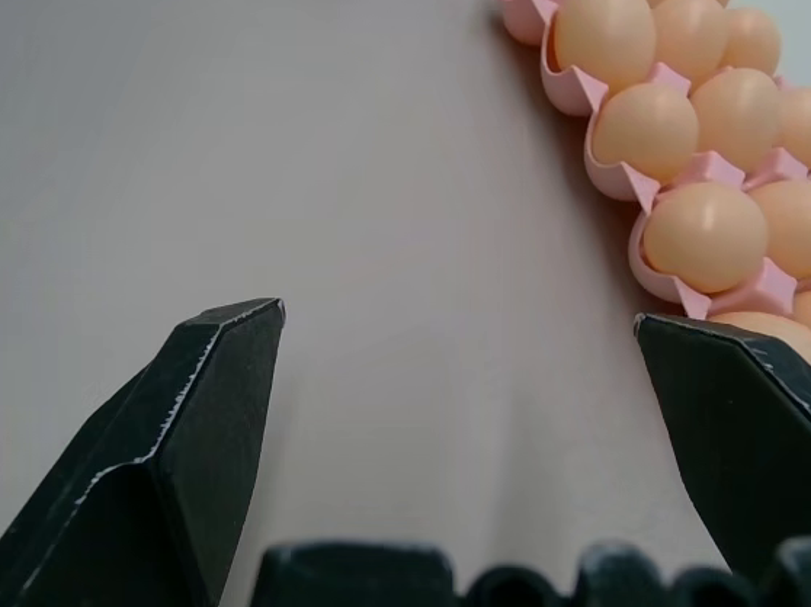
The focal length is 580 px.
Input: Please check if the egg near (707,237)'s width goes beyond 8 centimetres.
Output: no
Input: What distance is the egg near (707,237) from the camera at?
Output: Maybe 193 millimetres.
